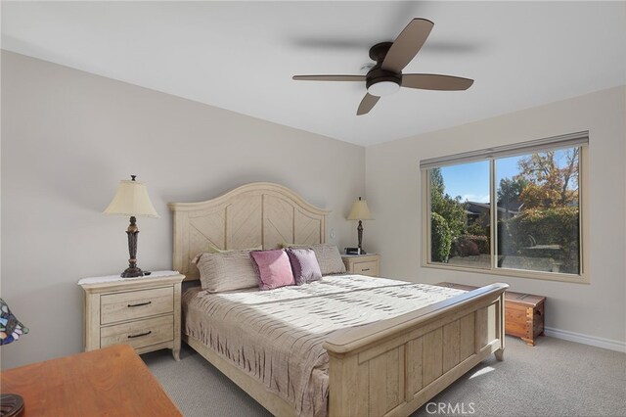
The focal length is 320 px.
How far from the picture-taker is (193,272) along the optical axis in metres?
3.30

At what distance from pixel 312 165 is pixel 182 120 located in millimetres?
1857

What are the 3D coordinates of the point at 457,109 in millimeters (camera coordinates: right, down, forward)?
(1630, -1122, 3656)

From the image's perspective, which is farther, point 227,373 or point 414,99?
point 414,99

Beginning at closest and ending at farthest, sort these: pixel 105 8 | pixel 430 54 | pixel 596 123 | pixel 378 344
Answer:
pixel 378 344
pixel 105 8
pixel 430 54
pixel 596 123

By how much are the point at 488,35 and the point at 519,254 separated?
2611 millimetres

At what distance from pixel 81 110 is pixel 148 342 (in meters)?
2.07

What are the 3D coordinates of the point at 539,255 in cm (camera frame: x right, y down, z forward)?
(254, 53, 364)

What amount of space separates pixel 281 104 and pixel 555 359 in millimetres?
3575

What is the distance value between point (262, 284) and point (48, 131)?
2189mm

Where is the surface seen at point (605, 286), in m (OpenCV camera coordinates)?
(2.84, 0.75, 3.14)

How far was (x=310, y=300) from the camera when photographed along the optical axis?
2602 millimetres

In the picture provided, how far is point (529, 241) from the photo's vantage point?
372cm

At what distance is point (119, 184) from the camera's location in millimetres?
2818

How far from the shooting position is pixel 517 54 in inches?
97.8

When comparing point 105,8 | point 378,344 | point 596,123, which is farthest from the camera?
point 596,123

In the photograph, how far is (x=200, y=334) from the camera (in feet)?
8.78

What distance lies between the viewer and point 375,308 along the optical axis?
2.36 metres

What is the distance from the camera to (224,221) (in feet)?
11.6

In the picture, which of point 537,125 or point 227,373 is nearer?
point 227,373

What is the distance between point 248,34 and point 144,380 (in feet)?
7.02

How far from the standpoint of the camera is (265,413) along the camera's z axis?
2.10 meters

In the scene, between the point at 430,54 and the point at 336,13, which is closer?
the point at 336,13
